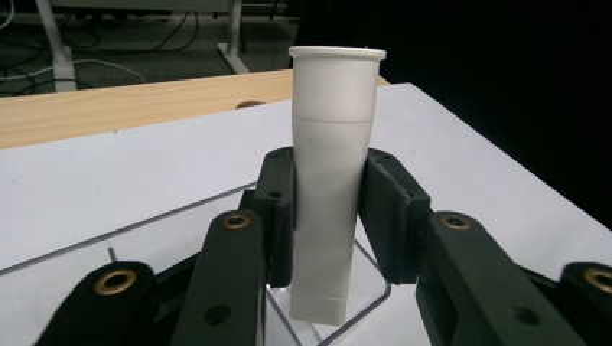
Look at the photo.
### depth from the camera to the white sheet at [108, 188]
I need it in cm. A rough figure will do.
23 centimeters or so.

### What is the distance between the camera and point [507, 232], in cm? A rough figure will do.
The camera is 29 centimeters from point [507, 232].

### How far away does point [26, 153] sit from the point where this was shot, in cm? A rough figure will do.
23 centimeters from the camera.

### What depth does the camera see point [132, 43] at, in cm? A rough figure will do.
Looks like 151 centimeters.

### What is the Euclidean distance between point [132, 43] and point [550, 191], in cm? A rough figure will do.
Close to 174 centimeters.

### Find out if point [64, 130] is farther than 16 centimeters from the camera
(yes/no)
yes

